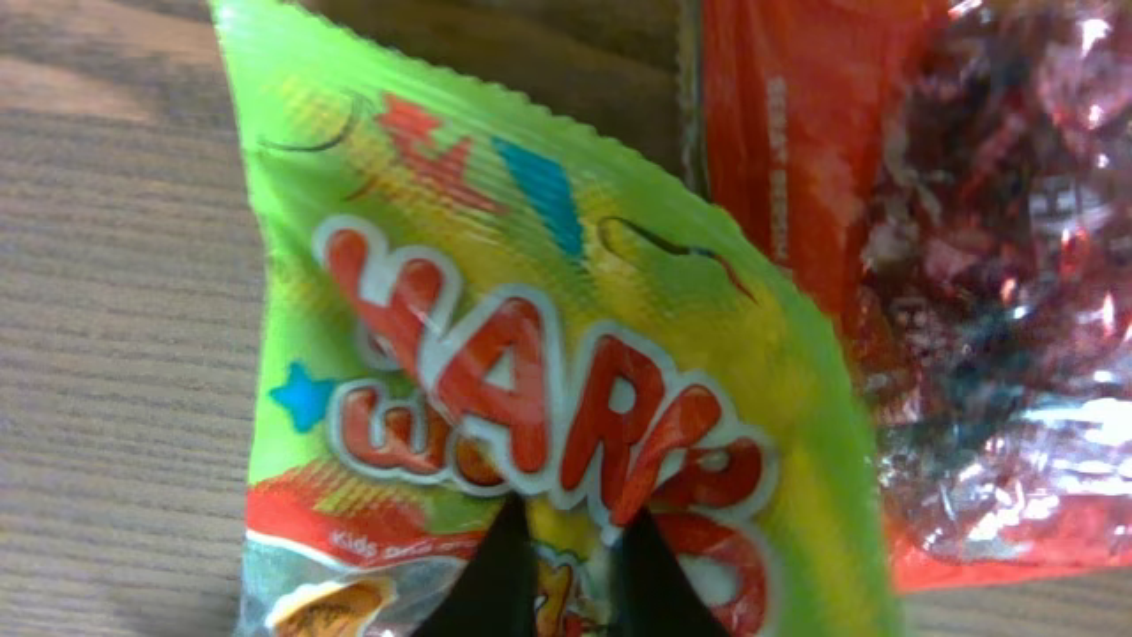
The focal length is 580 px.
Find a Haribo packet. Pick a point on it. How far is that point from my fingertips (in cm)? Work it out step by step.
Where the fingertips would meet: pixel (564, 522), depth ≈ 9.5 cm
Haribo packet: pixel (543, 342), depth ≈ 8.1 cm
Ahead = object depth - fingertip depth = 8.1 - 9.5 = -1.4 cm
Right of the fingertips ≈ -0.3 cm
Down from the fingertips ≈ -3.0 cm
Straight-line distance = √(ahead² + right² + down²) = √((-1.4)² + (-0.3)² + (-3.0)²) = 3.3 cm
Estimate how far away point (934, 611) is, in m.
0.114
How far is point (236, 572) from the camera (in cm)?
11.3
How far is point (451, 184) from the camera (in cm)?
8.1
